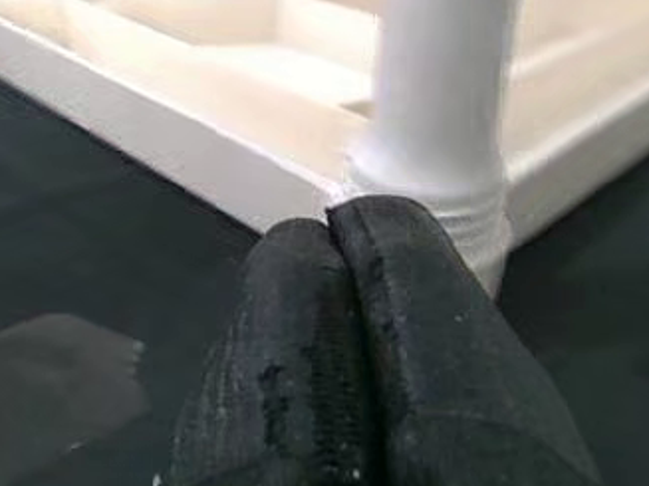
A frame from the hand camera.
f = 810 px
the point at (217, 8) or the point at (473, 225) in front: the point at (473, 225)
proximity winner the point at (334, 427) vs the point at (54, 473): the point at (334, 427)
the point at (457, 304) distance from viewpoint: 7.3 centimetres
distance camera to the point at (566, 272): 29.5 centimetres
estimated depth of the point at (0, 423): 21.6 centimetres
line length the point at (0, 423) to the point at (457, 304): 17.9 centimetres
